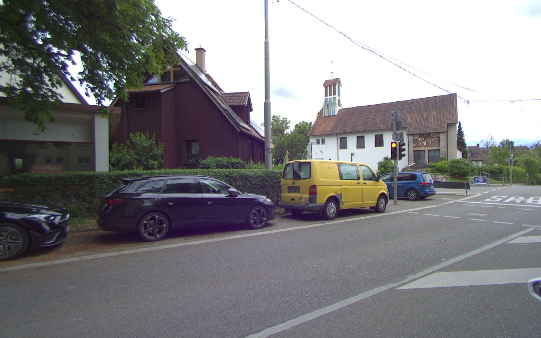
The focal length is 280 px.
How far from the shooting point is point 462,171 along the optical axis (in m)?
34.2

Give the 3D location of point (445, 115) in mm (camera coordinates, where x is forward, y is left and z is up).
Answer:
(44514, -27660, 8623)

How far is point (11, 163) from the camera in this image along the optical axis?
1464 centimetres

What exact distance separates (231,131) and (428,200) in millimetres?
11370

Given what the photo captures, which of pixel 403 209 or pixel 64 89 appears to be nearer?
pixel 403 209

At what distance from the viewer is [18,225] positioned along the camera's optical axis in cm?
482

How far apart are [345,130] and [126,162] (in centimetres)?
4444

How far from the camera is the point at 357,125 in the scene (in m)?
51.2

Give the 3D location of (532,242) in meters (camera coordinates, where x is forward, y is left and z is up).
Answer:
(5.97, -5.59, -1.47)

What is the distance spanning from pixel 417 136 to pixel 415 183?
33223 millimetres

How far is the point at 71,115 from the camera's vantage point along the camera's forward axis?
11713mm

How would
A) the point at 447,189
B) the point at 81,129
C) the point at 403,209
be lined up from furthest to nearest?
the point at 447,189 → the point at 81,129 → the point at 403,209

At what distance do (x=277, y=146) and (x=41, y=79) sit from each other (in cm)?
1541

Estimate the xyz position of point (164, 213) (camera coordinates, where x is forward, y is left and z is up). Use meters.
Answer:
(6.36, 2.49, -0.94)

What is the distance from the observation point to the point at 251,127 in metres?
20.8

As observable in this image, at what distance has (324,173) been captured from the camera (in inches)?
362

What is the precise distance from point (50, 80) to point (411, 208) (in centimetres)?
1331

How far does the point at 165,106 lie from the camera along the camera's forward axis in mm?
15886

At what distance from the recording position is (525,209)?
10.7 m

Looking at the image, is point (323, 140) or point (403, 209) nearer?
point (403, 209)

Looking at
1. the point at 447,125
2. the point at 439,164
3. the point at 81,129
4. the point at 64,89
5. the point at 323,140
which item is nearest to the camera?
the point at 81,129

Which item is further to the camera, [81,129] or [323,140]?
[323,140]

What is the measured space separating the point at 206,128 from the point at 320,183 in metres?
9.55
